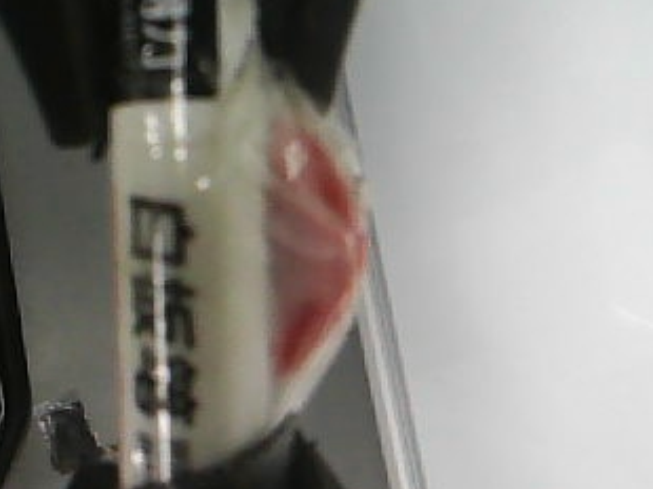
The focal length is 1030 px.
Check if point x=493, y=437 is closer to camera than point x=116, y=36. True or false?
false
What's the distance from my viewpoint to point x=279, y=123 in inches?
4.2
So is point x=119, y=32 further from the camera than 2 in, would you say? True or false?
true
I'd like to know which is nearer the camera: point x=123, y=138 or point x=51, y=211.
point x=123, y=138
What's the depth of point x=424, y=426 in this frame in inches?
16.2
